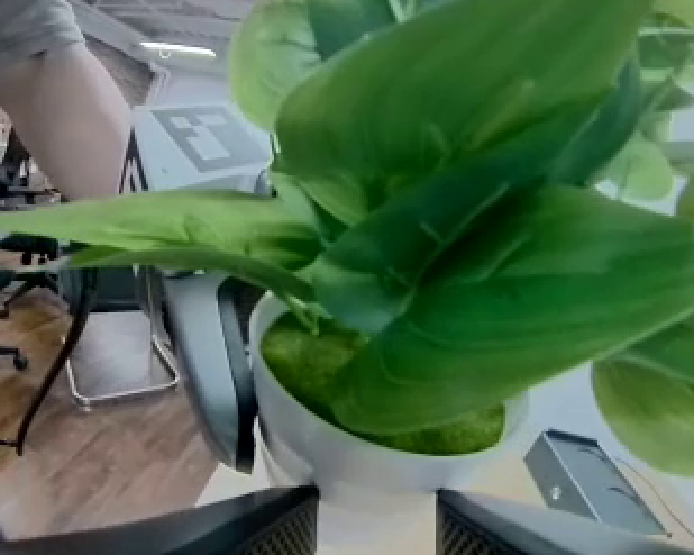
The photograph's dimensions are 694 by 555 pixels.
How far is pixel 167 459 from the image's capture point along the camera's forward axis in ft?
3.43

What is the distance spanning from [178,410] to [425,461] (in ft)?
4.98

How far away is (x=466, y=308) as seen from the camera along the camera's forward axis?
7.4 centimetres

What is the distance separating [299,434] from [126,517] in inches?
44.81

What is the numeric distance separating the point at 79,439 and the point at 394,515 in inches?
55.07

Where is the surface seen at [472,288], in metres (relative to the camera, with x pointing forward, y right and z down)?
(0.074, 0.028, 0.002)

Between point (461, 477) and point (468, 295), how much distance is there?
6.2 centimetres

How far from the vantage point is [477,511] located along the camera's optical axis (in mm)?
78

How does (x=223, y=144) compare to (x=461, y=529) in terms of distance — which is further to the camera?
(x=223, y=144)

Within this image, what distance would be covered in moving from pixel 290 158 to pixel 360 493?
103mm

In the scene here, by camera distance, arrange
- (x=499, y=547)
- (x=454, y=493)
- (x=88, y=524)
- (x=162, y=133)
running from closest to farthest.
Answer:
1. (x=499, y=547)
2. (x=454, y=493)
3. (x=162, y=133)
4. (x=88, y=524)

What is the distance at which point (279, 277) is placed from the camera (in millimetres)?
103

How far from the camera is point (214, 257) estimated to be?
10.5 cm

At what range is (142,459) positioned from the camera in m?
1.00

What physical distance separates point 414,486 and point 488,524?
28 millimetres

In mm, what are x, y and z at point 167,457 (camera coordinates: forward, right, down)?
(1056, -667, 627)

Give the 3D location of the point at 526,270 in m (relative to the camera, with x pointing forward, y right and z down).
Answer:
(0.067, 0.038, -0.002)

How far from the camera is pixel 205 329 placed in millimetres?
122

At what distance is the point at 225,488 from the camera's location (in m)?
0.32

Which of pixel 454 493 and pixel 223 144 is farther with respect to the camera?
pixel 223 144

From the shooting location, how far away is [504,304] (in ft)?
0.23

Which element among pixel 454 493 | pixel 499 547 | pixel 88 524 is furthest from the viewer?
pixel 88 524

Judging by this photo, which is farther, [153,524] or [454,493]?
[454,493]
